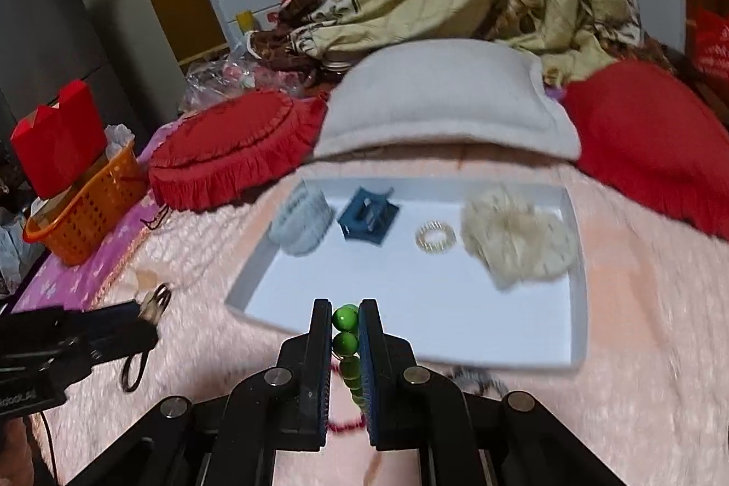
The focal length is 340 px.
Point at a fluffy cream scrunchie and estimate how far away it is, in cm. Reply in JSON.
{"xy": [518, 238], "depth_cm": 27.8}
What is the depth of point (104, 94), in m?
1.19
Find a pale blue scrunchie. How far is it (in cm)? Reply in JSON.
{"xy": [304, 222], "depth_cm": 38.1}
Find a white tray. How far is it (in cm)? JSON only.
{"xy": [578, 290], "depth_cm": 24.0}
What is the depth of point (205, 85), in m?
0.90
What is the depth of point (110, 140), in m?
0.59
